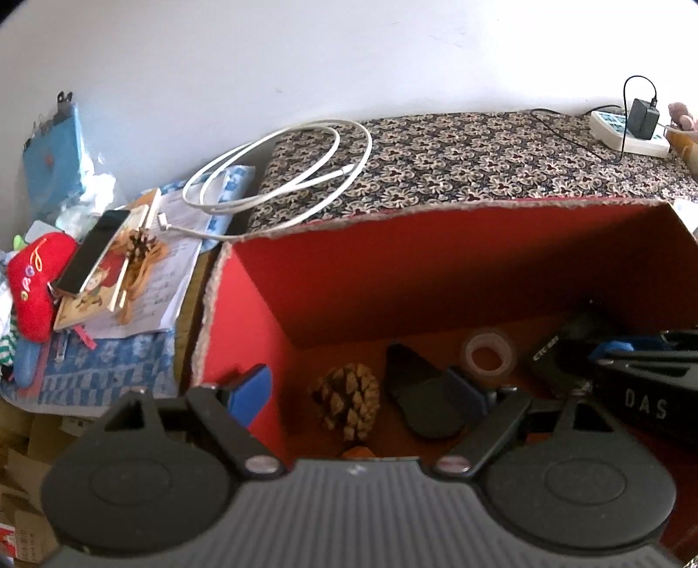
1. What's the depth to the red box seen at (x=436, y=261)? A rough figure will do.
The red box seen at (x=436, y=261) sits about 183 millimeters away.
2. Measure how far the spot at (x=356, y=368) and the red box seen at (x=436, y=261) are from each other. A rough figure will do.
About 80 millimeters.
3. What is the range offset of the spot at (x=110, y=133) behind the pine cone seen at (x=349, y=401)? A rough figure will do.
by 256 millimeters
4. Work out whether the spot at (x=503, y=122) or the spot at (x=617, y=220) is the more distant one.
The spot at (x=503, y=122) is deeper.
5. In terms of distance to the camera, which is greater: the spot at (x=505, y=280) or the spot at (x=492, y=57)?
The spot at (x=492, y=57) is further away.
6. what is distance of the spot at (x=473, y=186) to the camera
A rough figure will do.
Close to 357 millimeters.
